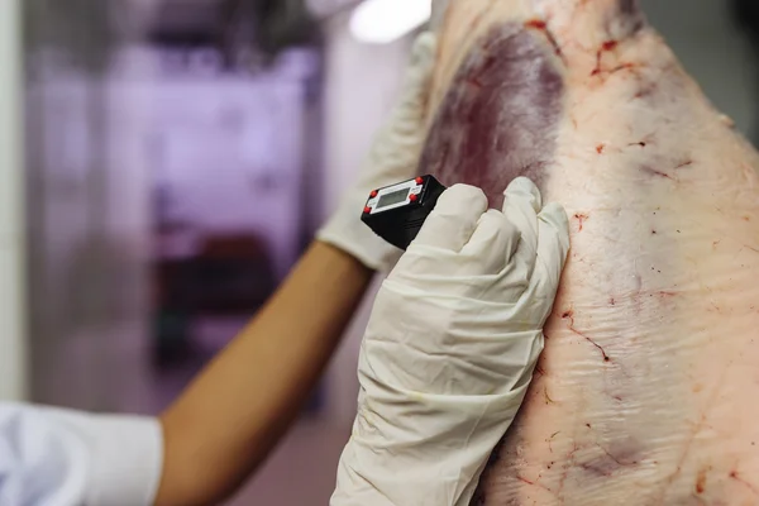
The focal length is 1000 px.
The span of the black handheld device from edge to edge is 33 mm.
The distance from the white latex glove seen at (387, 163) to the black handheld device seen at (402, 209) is 256 mm.
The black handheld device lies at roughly 589 mm from the camera.
